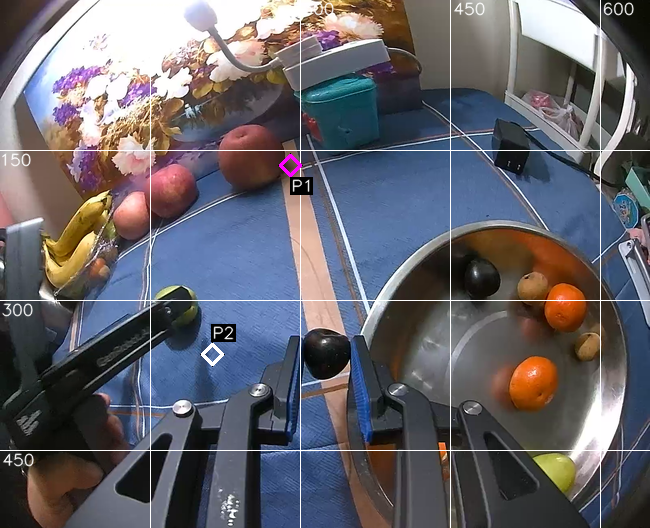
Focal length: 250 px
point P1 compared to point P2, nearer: point P2
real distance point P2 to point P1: 22.1 cm
